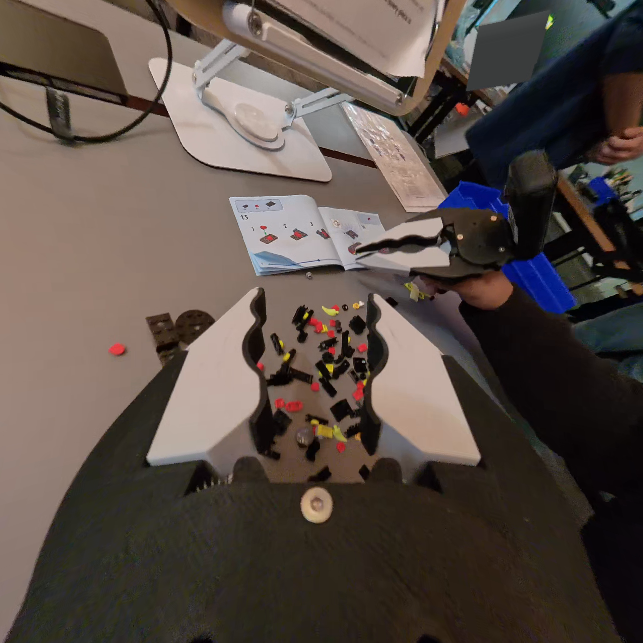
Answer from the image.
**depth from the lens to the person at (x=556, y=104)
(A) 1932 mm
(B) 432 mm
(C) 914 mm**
C

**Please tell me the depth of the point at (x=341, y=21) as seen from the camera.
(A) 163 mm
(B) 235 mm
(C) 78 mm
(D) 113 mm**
B

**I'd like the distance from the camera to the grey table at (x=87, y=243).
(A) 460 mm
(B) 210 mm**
B

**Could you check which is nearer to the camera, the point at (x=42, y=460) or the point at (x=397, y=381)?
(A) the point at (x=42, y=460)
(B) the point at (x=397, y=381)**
B

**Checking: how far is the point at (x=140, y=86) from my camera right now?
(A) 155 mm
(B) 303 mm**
B

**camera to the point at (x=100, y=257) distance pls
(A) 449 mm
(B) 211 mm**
B

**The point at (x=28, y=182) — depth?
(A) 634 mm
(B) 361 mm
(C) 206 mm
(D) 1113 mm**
C

